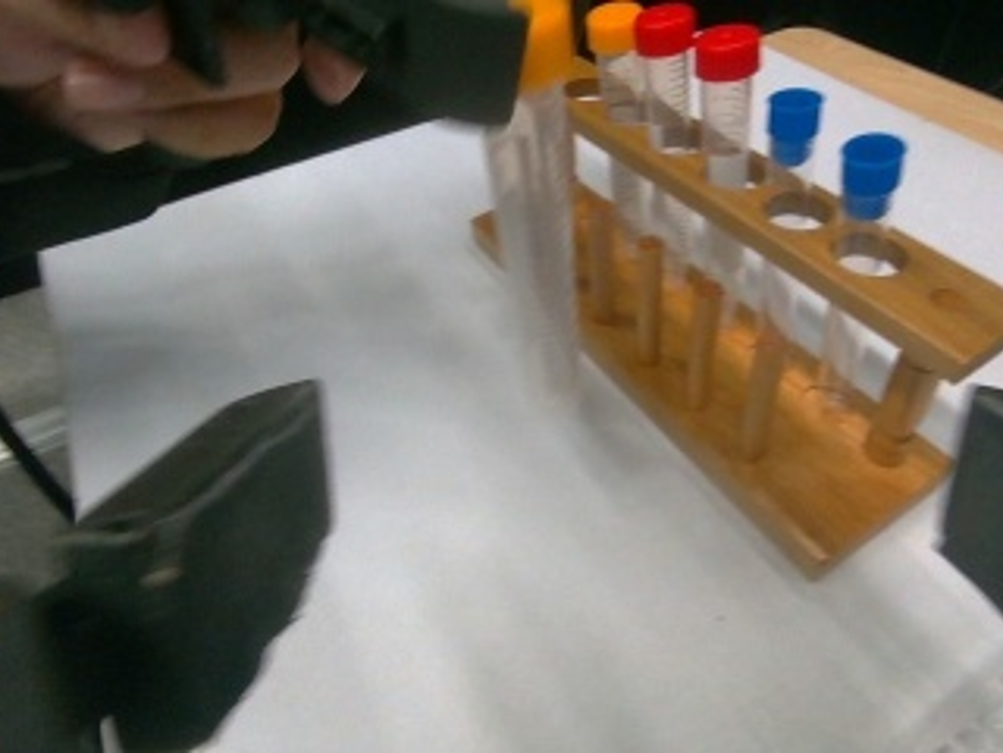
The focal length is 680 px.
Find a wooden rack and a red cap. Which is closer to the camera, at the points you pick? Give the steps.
Wooden rack: at (822, 469), depth ≈ 24.0 cm
Red cap: at (725, 42), depth ≈ 21.0 cm
Depths: 21.0 < 24.0
Answer: red cap
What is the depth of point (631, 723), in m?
0.201
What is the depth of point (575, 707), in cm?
20.5
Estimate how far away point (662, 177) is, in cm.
25.2
